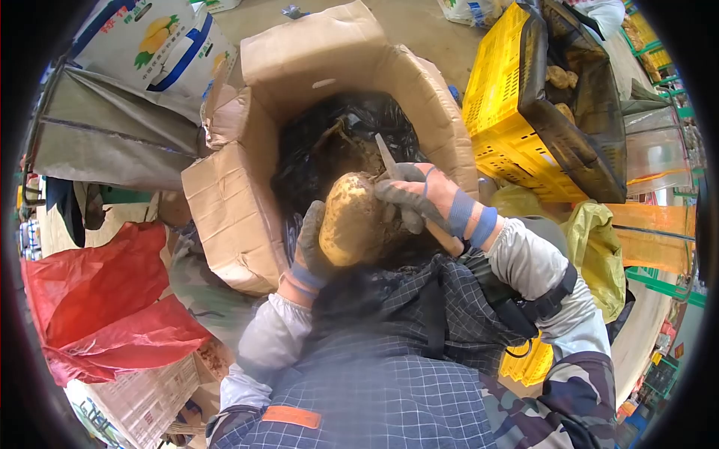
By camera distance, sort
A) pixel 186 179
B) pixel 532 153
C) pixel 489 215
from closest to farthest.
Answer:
pixel 489 215
pixel 186 179
pixel 532 153

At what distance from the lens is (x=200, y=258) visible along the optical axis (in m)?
0.37

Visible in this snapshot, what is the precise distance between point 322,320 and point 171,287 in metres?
0.33

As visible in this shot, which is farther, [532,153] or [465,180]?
[532,153]

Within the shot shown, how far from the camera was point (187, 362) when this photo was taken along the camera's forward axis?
0.74m

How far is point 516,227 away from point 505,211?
0.47 m

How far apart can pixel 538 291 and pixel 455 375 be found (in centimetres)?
13.9

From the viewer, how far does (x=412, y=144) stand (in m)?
0.51

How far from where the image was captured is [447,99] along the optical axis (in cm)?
35.3

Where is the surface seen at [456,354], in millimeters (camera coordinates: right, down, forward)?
(152, 207, 318)

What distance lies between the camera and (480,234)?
243 millimetres

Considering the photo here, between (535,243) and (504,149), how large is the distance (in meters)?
0.39

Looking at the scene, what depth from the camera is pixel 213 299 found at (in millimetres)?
358

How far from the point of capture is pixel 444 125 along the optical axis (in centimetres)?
38.8

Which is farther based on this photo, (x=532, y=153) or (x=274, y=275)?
(x=532, y=153)

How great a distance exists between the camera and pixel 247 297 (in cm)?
39.4

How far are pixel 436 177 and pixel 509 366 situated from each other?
2.970 ft

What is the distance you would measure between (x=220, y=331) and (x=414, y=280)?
1.281ft

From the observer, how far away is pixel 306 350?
341 mm

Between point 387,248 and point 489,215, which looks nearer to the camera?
point 489,215

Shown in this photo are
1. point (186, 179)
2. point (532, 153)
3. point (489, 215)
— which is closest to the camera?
point (489, 215)

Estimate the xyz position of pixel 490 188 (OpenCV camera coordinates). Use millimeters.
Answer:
(443, -143, 714)

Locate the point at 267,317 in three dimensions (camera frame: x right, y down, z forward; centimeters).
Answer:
(-14.5, 13.3, 30.9)
